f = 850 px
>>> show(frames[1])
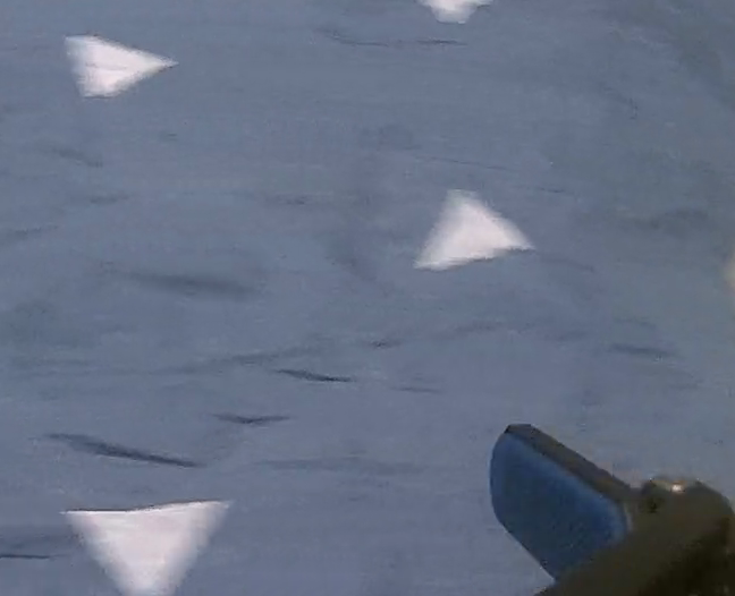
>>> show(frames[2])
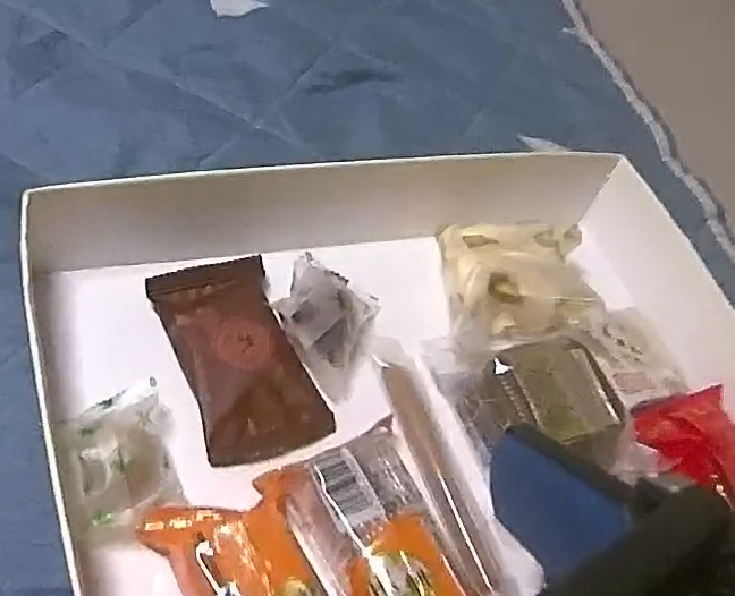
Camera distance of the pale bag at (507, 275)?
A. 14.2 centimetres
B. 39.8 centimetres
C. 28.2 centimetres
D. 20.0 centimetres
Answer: B.
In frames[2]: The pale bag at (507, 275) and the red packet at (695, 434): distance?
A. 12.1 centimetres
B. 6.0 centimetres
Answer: A.
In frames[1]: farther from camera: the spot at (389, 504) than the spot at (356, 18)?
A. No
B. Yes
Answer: A.
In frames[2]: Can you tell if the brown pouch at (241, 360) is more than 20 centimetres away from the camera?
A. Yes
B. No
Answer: A.
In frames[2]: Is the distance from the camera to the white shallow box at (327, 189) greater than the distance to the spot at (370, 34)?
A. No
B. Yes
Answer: A.
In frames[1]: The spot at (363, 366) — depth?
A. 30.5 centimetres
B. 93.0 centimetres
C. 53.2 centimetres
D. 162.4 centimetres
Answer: A.
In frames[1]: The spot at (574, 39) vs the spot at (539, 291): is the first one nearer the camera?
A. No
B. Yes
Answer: A.
